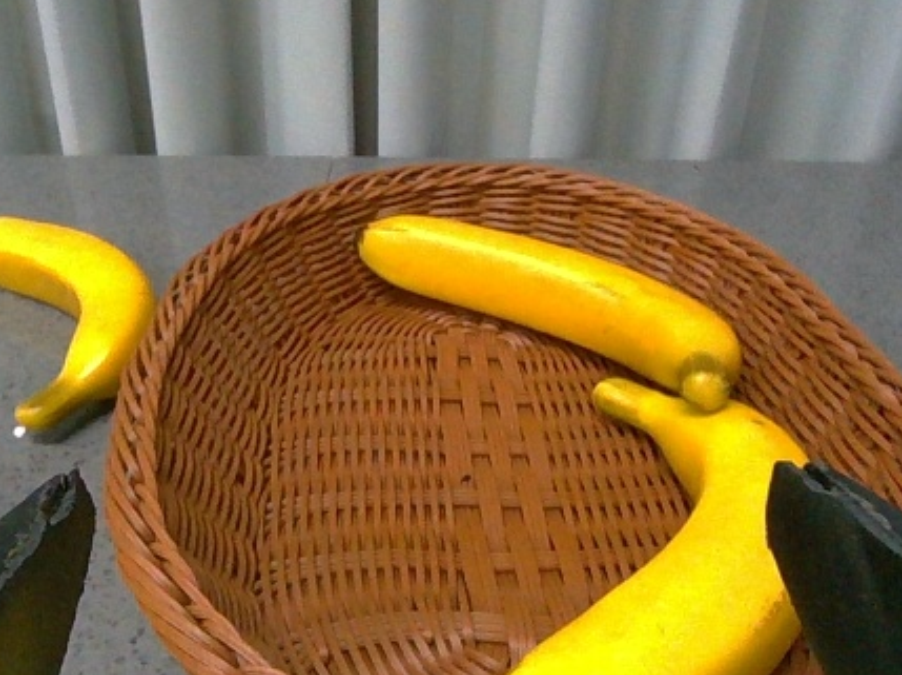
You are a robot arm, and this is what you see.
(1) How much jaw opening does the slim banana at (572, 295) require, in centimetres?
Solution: 3.8 cm
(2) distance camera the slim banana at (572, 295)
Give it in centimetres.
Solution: 36.3 cm
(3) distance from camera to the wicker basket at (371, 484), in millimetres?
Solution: 316 mm
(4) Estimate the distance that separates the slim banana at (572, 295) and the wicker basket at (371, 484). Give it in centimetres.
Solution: 12.4 cm
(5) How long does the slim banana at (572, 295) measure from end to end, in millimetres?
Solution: 174 mm
